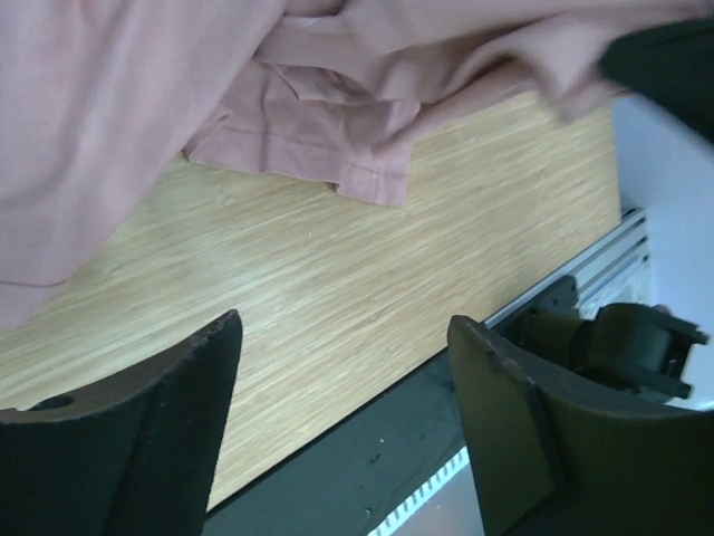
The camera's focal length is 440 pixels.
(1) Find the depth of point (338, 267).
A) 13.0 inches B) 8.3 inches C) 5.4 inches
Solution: A
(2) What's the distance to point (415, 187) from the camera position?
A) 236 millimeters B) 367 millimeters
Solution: B
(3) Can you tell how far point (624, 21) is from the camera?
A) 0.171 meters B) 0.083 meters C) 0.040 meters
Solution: A
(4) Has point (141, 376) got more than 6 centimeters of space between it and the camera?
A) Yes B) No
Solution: A
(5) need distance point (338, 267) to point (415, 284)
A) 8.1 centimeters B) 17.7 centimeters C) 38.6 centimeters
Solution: A
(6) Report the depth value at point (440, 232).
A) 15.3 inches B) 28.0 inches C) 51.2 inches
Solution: A
